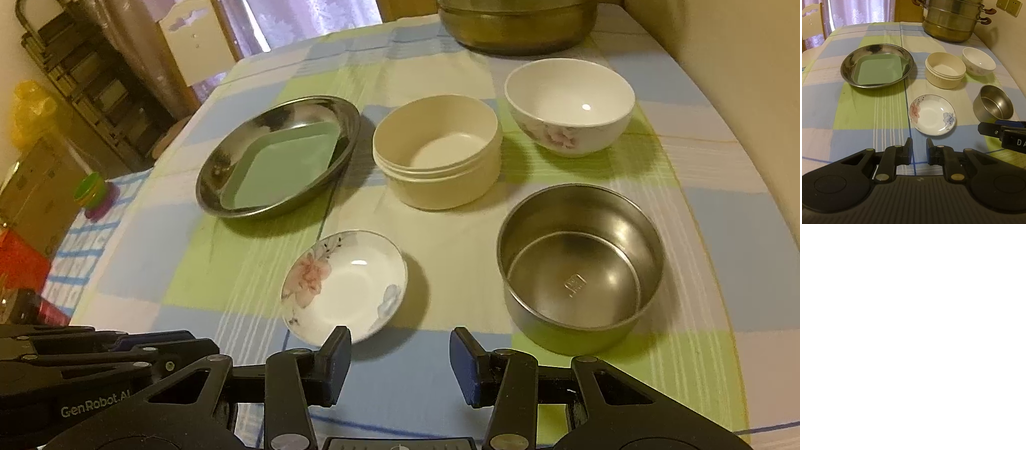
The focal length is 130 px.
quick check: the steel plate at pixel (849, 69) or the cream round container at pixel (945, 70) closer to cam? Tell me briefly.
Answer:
the steel plate
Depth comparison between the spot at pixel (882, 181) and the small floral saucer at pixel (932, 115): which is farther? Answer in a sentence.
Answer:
My answer is the small floral saucer at pixel (932, 115).
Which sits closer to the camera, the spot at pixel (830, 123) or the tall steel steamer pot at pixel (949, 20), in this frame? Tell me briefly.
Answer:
The spot at pixel (830, 123), by the look of it.
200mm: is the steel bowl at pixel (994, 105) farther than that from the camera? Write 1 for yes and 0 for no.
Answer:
1
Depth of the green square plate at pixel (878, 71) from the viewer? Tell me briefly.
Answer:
363mm, roughly.
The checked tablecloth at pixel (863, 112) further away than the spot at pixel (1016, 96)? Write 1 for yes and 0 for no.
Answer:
0
